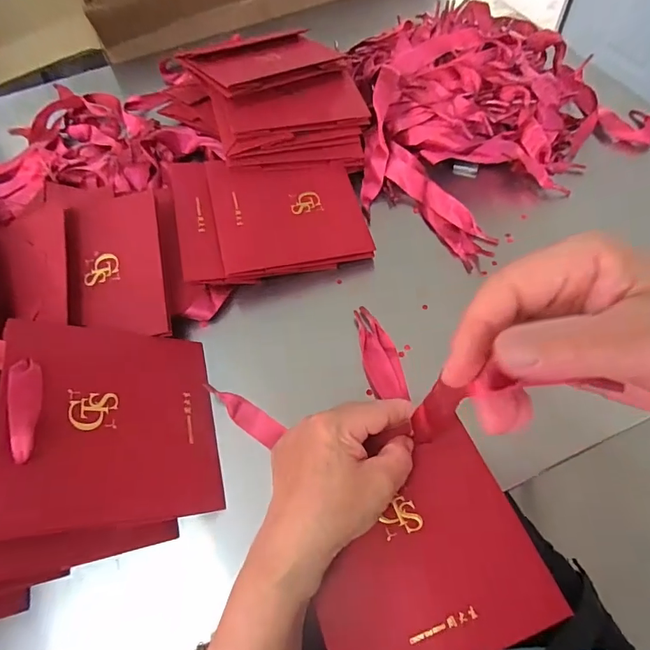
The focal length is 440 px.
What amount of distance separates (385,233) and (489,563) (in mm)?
326

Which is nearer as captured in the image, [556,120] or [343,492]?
[343,492]

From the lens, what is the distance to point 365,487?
0.820 feet

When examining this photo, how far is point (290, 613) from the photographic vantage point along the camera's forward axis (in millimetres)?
234

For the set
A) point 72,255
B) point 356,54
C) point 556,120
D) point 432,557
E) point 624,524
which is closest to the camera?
point 432,557

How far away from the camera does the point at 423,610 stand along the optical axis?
0.260m

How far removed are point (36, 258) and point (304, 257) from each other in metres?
0.232

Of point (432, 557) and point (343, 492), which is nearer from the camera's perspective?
point (343, 492)

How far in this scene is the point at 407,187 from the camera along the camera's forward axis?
44.7 centimetres

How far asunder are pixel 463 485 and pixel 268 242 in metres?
0.260

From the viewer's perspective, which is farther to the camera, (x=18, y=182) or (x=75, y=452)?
(x=18, y=182)

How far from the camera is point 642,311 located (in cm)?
14.2

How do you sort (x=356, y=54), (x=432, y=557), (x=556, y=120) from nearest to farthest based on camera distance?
(x=432, y=557), (x=556, y=120), (x=356, y=54)

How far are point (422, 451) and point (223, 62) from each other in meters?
0.427

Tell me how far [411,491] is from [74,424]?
0.221 meters

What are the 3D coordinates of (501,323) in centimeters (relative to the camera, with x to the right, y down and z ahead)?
(6.6, -0.1, 16.5)

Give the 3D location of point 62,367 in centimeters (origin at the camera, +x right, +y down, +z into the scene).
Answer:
(-17.2, 2.8, 28.7)

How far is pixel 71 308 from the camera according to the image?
357 millimetres

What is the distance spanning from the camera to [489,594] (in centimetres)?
25.9

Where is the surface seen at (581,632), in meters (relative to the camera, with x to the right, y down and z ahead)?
(0.203, 0.243, 0.346)

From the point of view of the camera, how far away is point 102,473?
0.899 ft

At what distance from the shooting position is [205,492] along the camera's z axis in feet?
1.013

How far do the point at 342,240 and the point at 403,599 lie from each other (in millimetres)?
291
